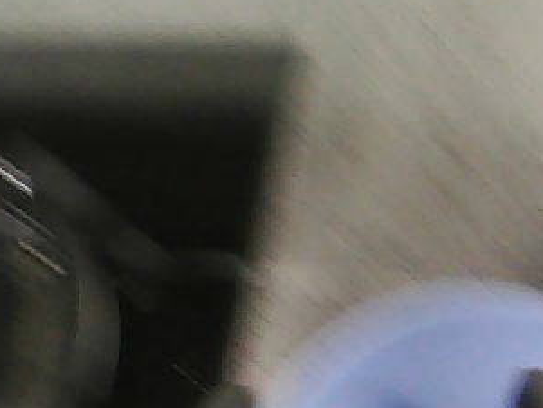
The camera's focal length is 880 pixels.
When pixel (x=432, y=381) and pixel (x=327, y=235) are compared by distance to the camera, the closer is pixel (x=432, y=381).
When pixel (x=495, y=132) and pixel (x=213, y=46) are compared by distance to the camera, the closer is pixel (x=495, y=132).
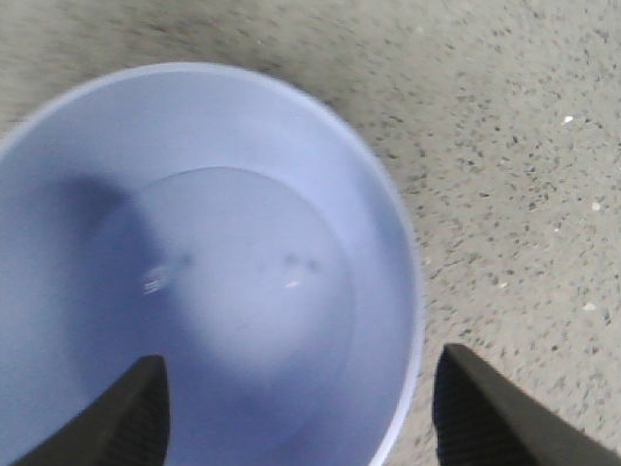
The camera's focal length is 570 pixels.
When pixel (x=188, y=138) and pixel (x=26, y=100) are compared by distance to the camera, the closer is pixel (x=188, y=138).
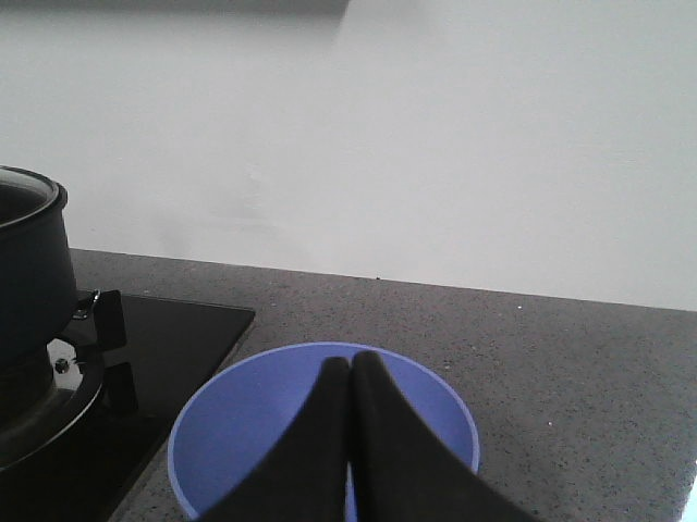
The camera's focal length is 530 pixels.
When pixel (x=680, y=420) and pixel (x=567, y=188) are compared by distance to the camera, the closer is pixel (x=680, y=420).
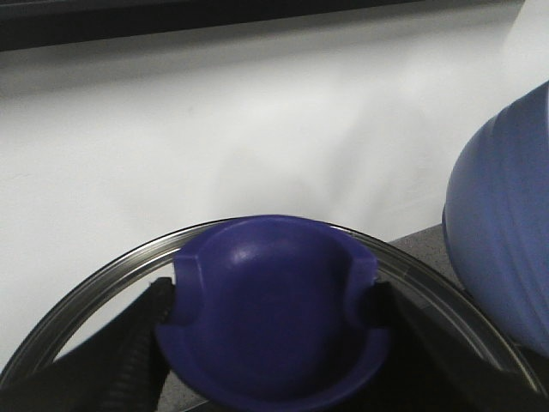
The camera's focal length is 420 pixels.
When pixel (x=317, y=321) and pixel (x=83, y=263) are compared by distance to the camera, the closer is pixel (x=317, y=321).
